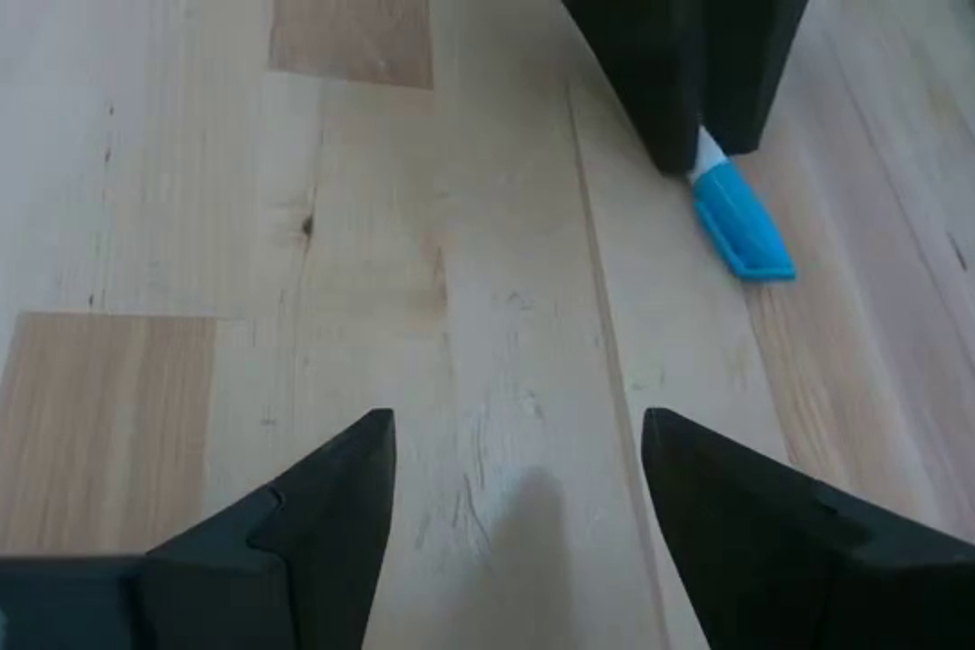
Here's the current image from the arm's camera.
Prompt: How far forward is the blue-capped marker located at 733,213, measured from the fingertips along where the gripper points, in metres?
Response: 0.073

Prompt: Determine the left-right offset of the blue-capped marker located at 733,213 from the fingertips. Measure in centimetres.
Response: right: 6.6

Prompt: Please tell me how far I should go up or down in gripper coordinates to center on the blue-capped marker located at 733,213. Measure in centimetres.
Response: up: 2.8

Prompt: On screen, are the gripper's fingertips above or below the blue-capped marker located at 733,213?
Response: below

